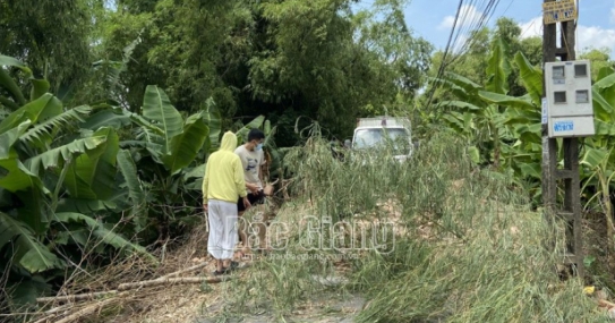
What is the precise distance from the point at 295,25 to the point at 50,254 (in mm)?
9936

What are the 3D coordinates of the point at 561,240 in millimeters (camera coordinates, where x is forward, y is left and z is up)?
(4621, -2229, -697)

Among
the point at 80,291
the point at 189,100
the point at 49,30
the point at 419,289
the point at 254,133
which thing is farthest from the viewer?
the point at 189,100

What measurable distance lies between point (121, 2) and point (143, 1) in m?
1.03

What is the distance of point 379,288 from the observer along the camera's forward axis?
4.78m

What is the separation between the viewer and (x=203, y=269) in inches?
247

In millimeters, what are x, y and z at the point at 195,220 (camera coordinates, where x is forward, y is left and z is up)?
(8258, 1753, -921)

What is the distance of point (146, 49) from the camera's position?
14362 millimetres

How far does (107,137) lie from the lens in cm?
645

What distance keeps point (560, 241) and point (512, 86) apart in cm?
1864

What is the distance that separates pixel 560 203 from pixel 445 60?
4.49m

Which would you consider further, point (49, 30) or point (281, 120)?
point (281, 120)

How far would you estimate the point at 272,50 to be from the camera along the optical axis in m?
15.3

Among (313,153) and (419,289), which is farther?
(313,153)

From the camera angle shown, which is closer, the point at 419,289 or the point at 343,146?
the point at 419,289

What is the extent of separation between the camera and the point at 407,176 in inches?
200

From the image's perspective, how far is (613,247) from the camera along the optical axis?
5.78 metres

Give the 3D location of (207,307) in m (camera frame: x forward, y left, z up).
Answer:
(5.06, 0.96, -1.40)

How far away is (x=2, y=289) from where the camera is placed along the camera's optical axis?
5296mm

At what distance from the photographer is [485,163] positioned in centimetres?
938

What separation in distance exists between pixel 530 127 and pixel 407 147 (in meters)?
2.25

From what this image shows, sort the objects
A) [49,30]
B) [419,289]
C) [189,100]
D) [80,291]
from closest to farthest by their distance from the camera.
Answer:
[419,289] → [80,291] → [49,30] → [189,100]

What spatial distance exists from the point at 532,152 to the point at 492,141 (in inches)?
77.2
